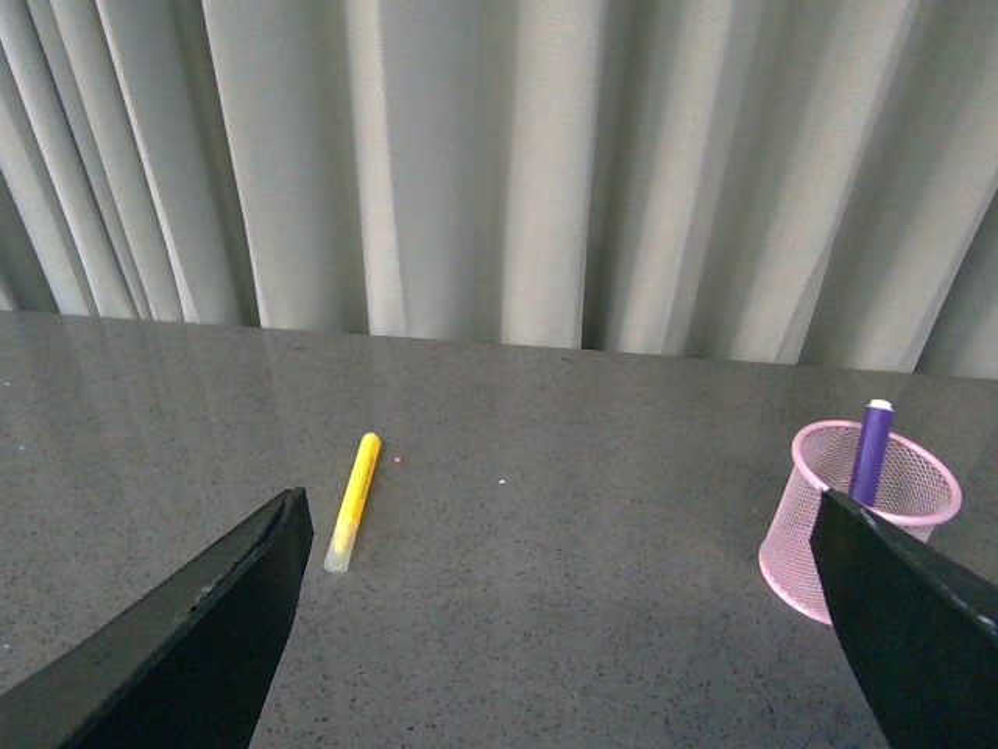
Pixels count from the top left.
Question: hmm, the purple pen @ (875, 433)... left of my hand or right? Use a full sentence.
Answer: Measured against the claw, the purple pen @ (875, 433) lies right.

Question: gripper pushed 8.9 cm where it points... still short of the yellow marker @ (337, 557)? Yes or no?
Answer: Yes

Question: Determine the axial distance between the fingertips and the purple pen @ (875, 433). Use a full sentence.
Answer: The fingertips would come level with the purple pen @ (875, 433) after a forward move of 23.0 cm.

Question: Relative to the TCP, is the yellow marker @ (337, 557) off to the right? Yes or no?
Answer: No

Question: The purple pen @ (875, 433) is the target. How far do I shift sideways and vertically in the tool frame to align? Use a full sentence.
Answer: To center the purple pen @ (875, 433) on the tool axis, the gripper moves 21.9 cm right and 14.2 cm down.

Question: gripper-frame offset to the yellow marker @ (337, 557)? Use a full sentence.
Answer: In the tool frame, the offset from the fingertips to the yellow marker @ (337, 557) is 11.5 cm left, 23.4 cm down and 22.0 cm forward.

